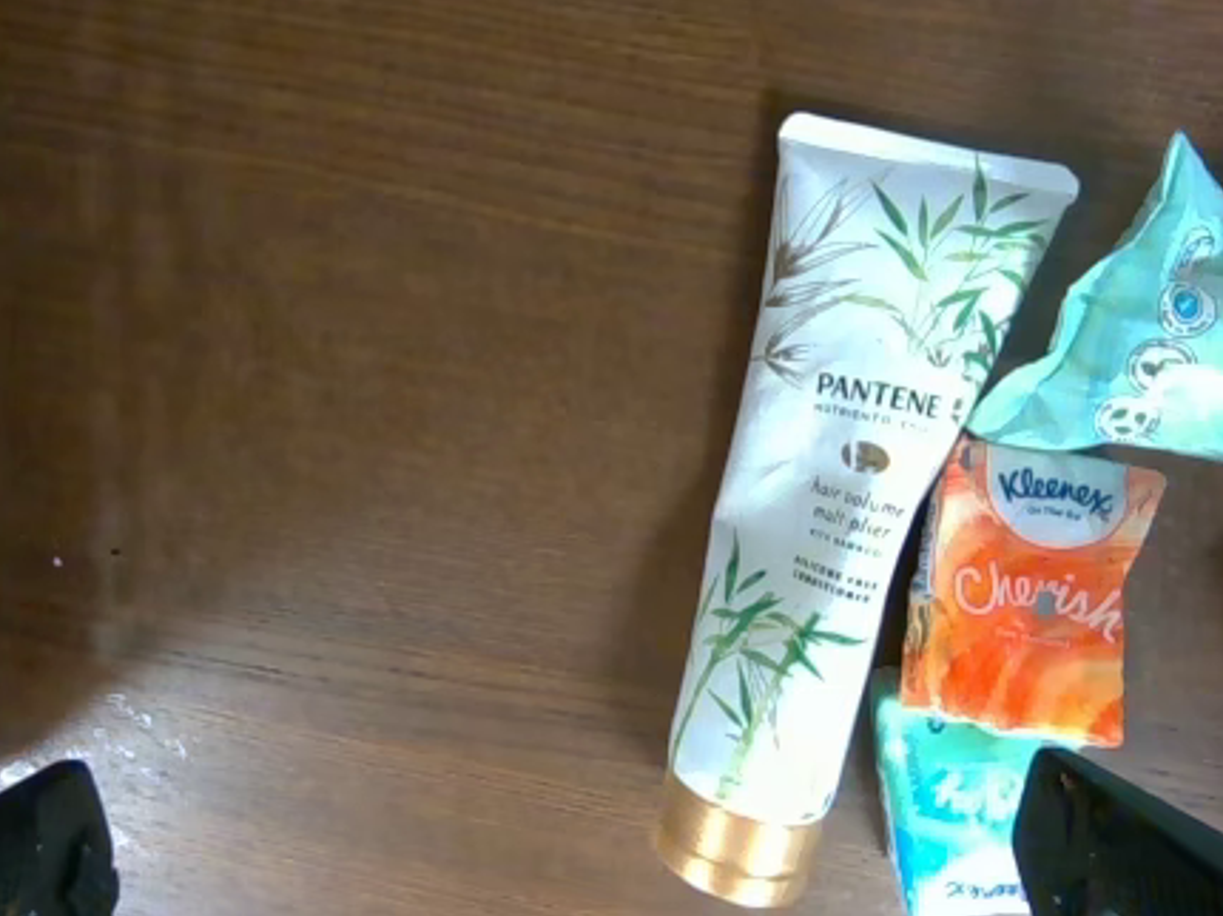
How wide is the orange tissue pack from the gripper's point of view? I need it in centimetres. Reply in plain English.
Something like 5.0 cm.
How long is the orange tissue pack at its longest point? I need it in centimetres. Reply in plain English.
Roughly 7.4 cm.
In this picture, how far from the camera is the Pantene tube? I need it in centimetres. Reply in plain English.
I'd say 23.4 cm.
